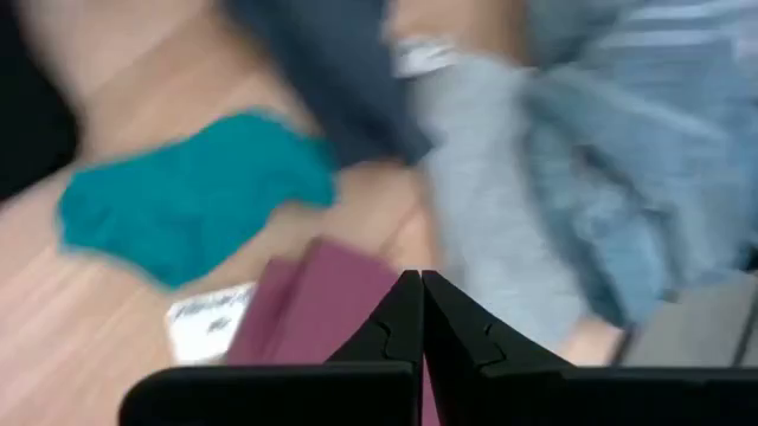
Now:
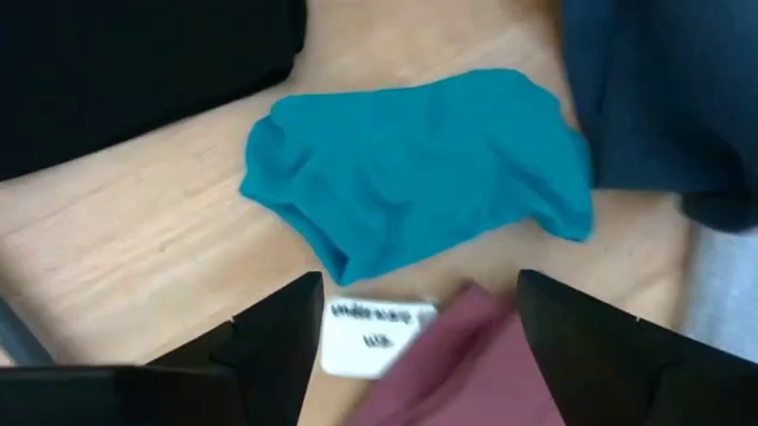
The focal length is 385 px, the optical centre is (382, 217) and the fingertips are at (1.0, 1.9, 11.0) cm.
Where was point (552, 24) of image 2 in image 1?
[281, 67]
